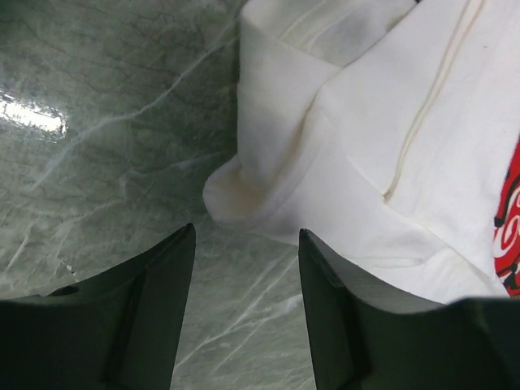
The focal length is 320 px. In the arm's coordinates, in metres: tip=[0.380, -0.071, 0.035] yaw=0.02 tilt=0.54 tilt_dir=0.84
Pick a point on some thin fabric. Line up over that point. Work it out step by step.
Thin fabric: at (379, 105)
Going straight down, the gripper lands at: (241, 227)
Offset right in the picture ≈ 0.080 m
Offset up in the picture ≈ 0.050 m
Picture right, in the arm's axes = (cos(yaw), sin(yaw)) = (cos(0.02), sin(0.02)) = (1.000, 0.020)
Picture up, in the arm's axes = (-sin(yaw), cos(yaw)) = (-0.020, 1.000)
Move = offset right × picture right + offset up × picture up = 0.080 × (1.000, 0.020) + 0.050 × (-0.020, 1.000) = (0.079, 0.052) m
New position = tip + move = (0.380, -0.071) + (0.079, 0.052) = (0.459, -0.019) m
Distance to move = √(0.079² + 0.052²) = 0.095 m
Already lined up (within 0.02 m)? 0.095 ≥ 0.02, so no
